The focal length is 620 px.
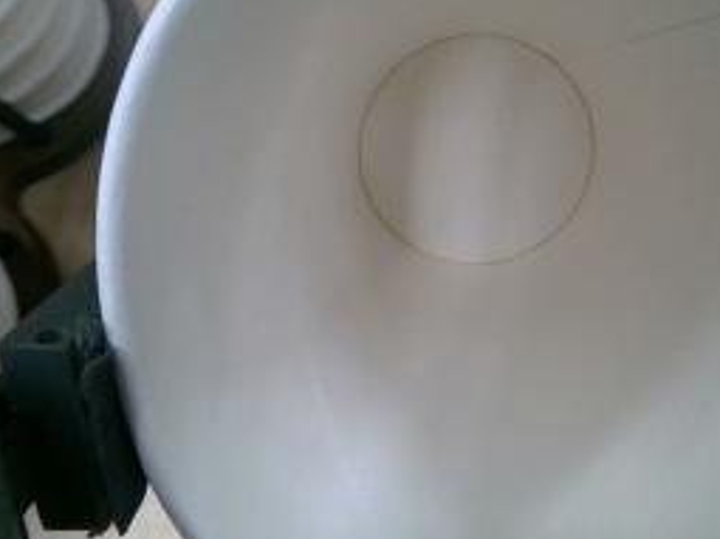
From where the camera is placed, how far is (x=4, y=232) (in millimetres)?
193

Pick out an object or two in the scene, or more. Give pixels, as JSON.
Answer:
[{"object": "cup", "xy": [526, 255]}]

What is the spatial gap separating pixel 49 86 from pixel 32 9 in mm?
26

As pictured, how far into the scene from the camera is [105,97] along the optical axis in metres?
0.21

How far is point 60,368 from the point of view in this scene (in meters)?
0.07

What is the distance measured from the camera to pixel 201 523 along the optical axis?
7.7 cm

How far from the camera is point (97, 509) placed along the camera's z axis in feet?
0.24

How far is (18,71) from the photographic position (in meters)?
0.18

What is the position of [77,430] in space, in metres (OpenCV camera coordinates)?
(-0.031, 0.018, 0.070)

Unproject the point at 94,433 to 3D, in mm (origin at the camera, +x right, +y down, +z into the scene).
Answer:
(-30, 18, 71)

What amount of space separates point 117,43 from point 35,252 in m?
0.08

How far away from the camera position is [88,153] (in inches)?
8.47

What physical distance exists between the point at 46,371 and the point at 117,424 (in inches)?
0.44

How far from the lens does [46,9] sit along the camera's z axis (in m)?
0.18
